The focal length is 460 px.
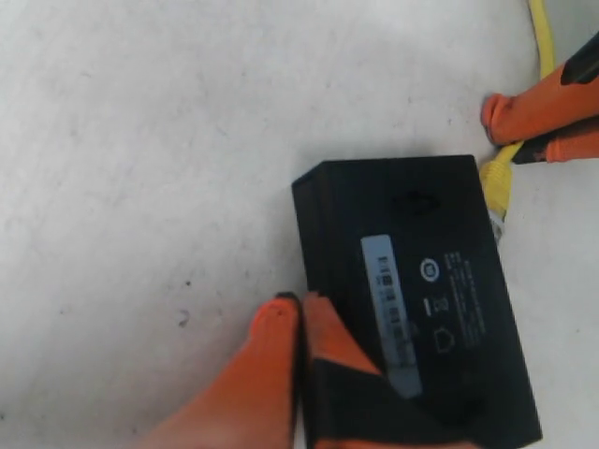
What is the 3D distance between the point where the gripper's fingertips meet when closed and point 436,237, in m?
0.04

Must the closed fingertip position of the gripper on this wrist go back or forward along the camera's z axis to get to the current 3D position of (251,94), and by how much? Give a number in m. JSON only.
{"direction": "forward", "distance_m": 0.019}

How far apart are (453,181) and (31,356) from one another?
0.368ft

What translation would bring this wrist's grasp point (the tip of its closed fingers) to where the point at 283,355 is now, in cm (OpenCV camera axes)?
(-0.4, -0.4, -3.4)

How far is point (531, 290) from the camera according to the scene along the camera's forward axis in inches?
6.47

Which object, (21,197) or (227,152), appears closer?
(21,197)

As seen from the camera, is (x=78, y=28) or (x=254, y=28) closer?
(x=78, y=28)

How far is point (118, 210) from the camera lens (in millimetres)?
117

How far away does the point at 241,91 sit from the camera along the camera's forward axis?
0.14 metres

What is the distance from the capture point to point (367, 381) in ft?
0.26

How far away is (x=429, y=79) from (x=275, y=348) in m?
0.12

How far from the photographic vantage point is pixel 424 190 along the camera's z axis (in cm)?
12.3

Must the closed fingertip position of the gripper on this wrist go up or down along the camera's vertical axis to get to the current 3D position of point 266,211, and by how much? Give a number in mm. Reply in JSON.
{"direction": "up", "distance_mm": 30}

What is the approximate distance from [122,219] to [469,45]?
14.4cm

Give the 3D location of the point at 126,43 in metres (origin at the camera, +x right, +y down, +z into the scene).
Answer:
(-0.047, -0.044, 0.128)

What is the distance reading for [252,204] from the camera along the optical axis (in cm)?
13.0

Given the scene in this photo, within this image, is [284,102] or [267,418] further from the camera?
[284,102]

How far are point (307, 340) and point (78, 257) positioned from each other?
0.06 meters

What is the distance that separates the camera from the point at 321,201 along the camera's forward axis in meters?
0.12

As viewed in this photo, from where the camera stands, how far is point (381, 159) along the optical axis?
0.393 ft

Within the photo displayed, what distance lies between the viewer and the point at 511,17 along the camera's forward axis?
0.20m

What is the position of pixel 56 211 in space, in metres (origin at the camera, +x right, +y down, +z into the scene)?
(-0.058, 0.002, 0.111)

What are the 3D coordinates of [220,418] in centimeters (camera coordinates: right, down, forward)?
(-1.1, 3.0, 6.5)

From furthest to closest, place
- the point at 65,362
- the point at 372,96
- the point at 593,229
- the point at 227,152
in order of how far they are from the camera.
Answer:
the point at 593,229
the point at 372,96
the point at 227,152
the point at 65,362

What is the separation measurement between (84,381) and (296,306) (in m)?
0.05

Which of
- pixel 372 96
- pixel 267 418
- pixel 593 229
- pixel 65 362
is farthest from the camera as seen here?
pixel 593 229

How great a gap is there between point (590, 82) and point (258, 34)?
0.329 ft
